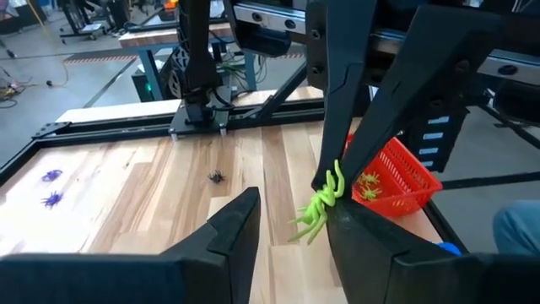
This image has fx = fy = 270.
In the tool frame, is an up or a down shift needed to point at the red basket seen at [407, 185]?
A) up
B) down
B
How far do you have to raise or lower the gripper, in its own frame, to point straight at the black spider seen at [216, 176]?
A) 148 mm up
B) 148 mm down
B
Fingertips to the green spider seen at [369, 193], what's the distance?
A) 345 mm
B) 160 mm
A
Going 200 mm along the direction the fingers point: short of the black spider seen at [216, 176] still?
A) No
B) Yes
B
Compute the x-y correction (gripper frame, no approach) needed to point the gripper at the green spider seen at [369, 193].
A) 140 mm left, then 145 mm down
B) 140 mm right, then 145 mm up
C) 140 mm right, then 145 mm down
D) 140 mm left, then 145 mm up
C
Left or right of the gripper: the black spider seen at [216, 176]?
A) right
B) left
B
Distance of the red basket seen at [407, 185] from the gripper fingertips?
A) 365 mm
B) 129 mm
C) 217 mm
A
